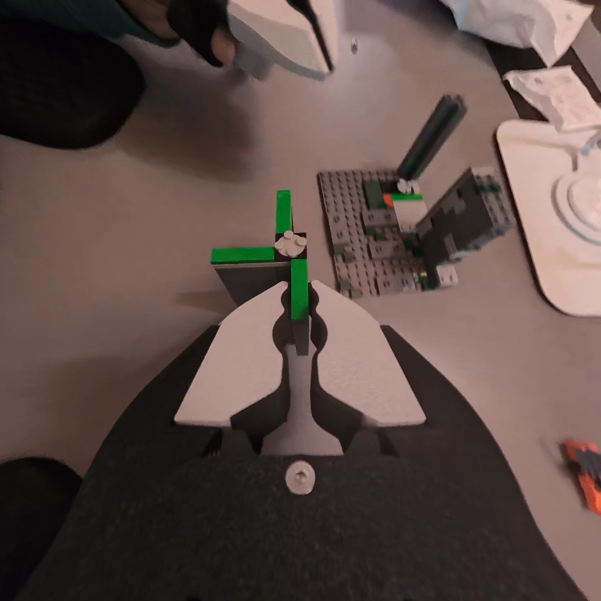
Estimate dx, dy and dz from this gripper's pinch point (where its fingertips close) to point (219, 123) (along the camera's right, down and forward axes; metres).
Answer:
(-0.081, -0.169, 0.108)

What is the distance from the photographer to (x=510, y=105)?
30.2 cm

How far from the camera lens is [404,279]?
0.702ft

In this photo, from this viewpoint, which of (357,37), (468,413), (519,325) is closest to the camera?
(468,413)

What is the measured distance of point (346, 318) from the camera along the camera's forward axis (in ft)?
0.325

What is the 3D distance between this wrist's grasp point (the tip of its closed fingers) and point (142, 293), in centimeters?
13.4

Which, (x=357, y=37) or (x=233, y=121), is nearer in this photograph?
(x=233, y=121)

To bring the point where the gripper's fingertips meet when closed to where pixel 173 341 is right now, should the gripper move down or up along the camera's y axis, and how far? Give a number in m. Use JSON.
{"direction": "down", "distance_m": 0.039}

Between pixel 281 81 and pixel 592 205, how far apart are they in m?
0.346

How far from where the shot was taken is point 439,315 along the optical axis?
0.216 m

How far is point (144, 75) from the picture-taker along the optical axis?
0.852 ft

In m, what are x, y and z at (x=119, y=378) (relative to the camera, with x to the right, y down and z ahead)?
(-0.128, 0.055, 0.178)

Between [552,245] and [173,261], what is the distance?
351mm

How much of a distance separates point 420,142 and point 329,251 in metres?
0.120

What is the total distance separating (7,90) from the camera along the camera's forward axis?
213mm

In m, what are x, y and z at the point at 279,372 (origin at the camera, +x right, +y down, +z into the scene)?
(-0.006, 0.022, 0.076)

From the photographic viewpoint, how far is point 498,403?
0.655ft

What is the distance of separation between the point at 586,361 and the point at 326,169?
28.8 cm

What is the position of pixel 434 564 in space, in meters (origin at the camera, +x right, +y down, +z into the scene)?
(0.021, 0.041, 0.039)

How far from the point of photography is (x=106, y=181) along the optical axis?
221 mm

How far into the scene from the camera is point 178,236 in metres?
0.213

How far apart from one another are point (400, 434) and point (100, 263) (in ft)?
0.782

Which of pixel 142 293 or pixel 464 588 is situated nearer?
pixel 464 588

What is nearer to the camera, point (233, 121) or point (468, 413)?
point (468, 413)

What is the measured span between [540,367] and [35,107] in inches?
18.75

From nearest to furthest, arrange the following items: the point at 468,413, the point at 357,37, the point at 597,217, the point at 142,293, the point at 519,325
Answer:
the point at 468,413 < the point at 142,293 < the point at 519,325 < the point at 597,217 < the point at 357,37

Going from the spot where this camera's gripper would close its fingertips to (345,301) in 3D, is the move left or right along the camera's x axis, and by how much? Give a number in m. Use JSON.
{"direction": "right", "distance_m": 0.019}
